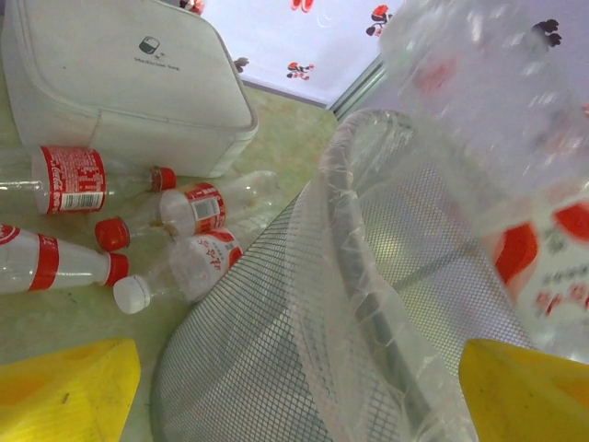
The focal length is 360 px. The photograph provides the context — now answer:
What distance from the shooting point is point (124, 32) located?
410 millimetres

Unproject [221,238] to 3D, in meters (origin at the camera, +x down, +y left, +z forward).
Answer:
(0.018, 0.076, 0.378)

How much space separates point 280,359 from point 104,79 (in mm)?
325

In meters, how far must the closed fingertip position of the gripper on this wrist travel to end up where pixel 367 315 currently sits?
0.036

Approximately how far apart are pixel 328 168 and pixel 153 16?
43.2cm

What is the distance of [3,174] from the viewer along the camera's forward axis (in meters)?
0.300

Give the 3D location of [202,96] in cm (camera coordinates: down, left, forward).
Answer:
(-15.1, 11.1, 43.7)

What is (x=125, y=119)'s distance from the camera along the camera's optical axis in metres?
0.351

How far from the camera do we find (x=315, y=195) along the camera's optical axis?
6.20 inches

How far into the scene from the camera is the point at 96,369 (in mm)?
76

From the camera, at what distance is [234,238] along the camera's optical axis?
387 mm

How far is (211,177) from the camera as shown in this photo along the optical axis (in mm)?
504

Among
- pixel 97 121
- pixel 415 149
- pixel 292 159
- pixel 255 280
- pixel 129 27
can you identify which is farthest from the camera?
pixel 292 159

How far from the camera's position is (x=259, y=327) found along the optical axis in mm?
204

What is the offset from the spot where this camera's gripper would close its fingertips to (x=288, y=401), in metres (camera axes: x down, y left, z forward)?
(0.062, 0.004, 0.088)

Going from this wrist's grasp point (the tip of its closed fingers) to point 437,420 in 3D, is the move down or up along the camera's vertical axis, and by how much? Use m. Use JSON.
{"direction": "down", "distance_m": 0.030}

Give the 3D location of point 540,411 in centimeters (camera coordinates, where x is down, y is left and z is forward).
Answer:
(3.4, -4.4, 6.4)

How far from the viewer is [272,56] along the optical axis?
0.680 metres

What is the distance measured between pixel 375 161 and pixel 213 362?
0.572ft

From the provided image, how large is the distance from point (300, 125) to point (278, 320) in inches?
23.67

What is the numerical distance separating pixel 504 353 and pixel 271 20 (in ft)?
2.144

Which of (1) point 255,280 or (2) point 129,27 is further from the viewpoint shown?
(2) point 129,27

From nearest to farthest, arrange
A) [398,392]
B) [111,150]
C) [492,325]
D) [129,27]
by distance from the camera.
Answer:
1. [398,392]
2. [492,325]
3. [111,150]
4. [129,27]

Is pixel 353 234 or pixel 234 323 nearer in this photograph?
pixel 353 234

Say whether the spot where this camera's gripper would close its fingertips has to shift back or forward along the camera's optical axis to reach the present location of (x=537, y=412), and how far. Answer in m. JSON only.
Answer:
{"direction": "back", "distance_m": 0.030}

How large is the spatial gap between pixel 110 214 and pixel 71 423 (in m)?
0.337

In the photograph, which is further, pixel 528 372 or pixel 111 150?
pixel 111 150
